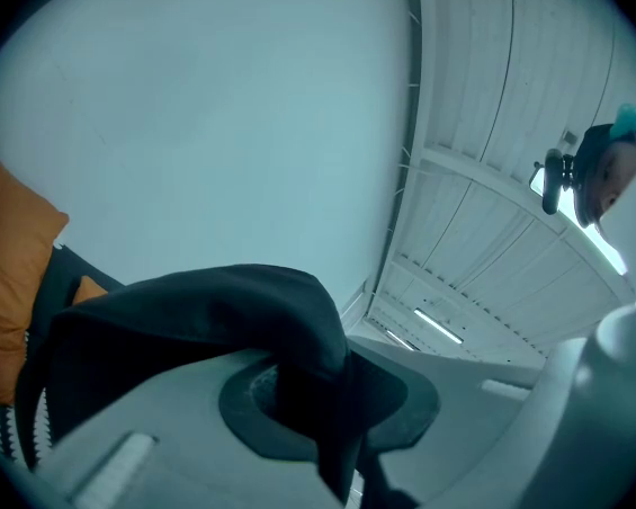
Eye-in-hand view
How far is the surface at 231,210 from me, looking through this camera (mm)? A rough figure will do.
631 millimetres
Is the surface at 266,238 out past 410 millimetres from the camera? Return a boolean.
True
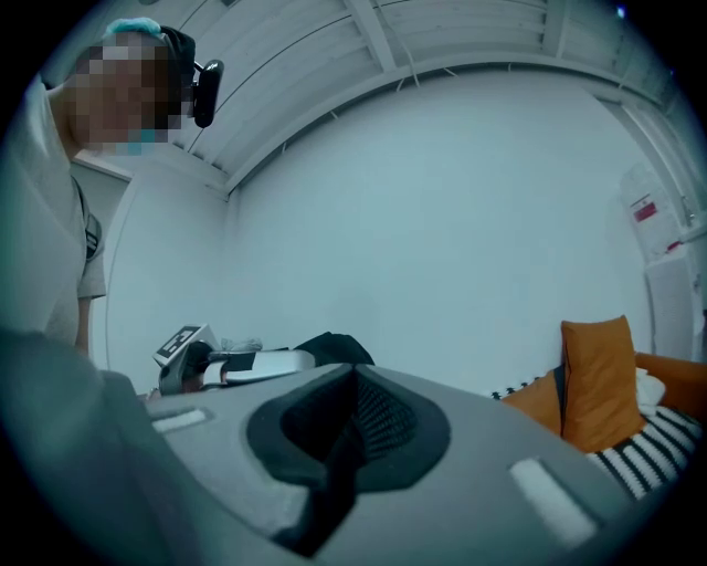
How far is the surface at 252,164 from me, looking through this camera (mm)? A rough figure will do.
1299 millimetres
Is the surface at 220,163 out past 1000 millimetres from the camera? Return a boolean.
True
